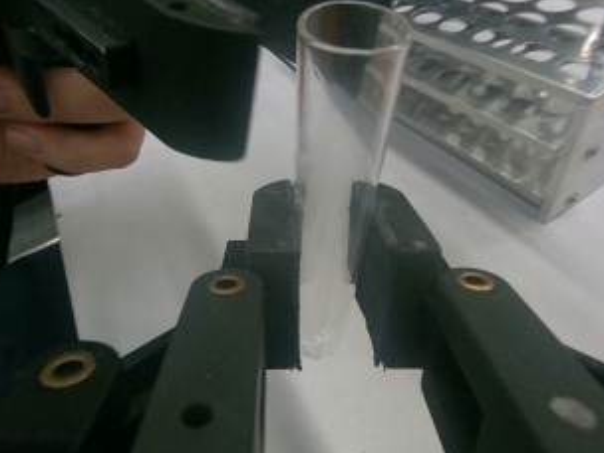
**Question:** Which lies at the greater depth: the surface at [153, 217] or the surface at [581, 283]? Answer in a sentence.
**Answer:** The surface at [153, 217] sits farther back.

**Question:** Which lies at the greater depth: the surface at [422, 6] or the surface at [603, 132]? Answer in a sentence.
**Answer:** The surface at [422, 6] sits farther back.

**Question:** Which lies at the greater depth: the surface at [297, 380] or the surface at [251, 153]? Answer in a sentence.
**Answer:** The surface at [251, 153] sits farther back.

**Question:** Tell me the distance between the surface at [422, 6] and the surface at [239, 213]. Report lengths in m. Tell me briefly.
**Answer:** Straight line: 0.164 meters.

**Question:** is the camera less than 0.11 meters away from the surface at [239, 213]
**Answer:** no

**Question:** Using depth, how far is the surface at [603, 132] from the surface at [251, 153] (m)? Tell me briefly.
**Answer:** 0.205 meters or so.

